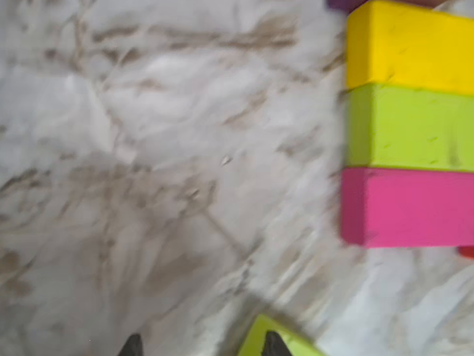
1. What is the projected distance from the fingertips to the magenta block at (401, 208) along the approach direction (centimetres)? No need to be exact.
4 cm
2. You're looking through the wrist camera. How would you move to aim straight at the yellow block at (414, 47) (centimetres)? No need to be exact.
8 cm right; 7 cm up
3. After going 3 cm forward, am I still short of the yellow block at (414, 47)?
yes
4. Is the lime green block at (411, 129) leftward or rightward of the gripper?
right
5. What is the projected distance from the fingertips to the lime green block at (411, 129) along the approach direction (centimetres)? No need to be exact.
6 cm
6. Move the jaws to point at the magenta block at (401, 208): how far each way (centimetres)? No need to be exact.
8 cm right; 2 cm up
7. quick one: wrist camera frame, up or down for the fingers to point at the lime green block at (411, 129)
up
